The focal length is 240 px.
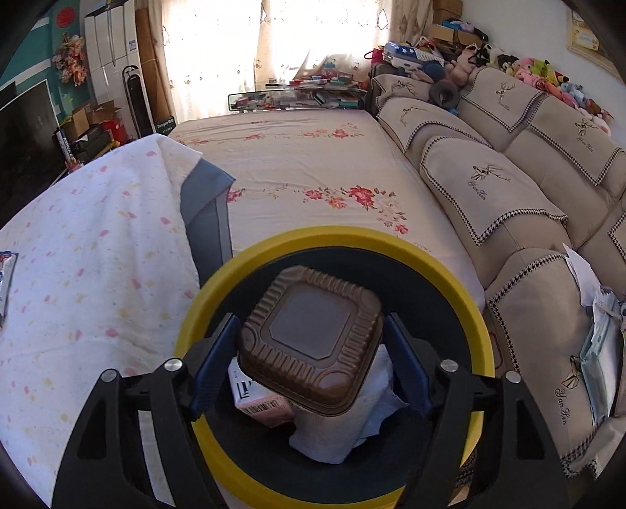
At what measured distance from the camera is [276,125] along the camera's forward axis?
156.8 cm

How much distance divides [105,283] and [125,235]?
54 mm

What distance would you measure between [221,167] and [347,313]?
50.72 inches

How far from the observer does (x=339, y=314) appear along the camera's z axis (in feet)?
0.348

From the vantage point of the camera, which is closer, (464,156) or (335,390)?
(335,390)

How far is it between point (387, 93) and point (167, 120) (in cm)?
213.4

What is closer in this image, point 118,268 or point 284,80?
point 118,268

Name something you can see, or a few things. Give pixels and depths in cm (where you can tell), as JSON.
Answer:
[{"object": "brown plastic tray", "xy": [311, 343], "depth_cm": 9.7}, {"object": "crumpled white paper", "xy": [344, 415]}, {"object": "beige sofa", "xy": [509, 184], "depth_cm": 63.3}, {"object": "yellow trash bin", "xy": [333, 243], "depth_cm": 20.9}, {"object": "pink carton", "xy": [260, 403], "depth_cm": 16.0}]

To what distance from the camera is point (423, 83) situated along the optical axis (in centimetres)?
133.2

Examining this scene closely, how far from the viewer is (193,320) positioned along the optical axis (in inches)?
6.02

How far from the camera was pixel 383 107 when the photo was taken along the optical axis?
146.0 cm

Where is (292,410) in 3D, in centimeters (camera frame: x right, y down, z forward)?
(-1.8, 14.4, 19.2)

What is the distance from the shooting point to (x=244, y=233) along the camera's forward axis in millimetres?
855

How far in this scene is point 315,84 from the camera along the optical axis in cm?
181.5

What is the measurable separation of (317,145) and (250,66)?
4.891ft

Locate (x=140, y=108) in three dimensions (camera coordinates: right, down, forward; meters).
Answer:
(-1.530, -1.328, 1.440)

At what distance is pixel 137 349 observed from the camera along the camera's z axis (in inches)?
4.58

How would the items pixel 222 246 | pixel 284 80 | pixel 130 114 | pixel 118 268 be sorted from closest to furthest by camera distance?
pixel 118 268
pixel 222 246
pixel 130 114
pixel 284 80
